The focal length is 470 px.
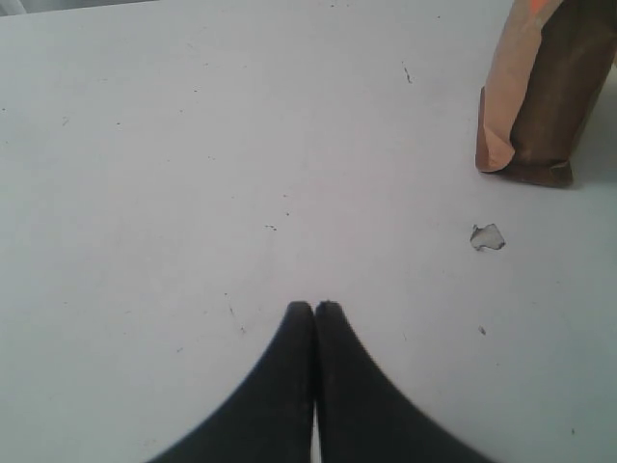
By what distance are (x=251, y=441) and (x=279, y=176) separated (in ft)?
0.975

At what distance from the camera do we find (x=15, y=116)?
1.450 feet

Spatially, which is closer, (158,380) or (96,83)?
(158,380)

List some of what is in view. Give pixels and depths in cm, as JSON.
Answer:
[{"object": "brown red-labelled pouch", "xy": [540, 96], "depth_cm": 28.8}, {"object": "small pale scrap", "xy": [487, 236], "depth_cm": 29.6}]

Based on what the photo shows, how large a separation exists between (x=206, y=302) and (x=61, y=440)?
9.3 cm

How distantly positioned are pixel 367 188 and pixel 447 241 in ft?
0.229

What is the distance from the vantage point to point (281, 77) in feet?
1.513

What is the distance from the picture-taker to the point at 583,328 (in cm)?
24.6

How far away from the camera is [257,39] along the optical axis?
0.529 metres

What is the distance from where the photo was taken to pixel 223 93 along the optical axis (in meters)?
0.448

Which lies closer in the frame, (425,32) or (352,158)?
(352,158)

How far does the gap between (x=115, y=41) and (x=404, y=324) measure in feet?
1.550

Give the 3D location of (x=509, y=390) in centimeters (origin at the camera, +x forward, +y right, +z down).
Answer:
(22.4, 9.5, 8.4)

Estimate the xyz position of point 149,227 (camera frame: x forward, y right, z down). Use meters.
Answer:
(0.324, -0.107, 0.012)

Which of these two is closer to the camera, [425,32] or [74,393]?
[74,393]

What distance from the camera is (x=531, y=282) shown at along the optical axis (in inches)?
10.57

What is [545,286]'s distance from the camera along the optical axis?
10.46 inches

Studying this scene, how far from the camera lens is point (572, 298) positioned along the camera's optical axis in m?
0.259
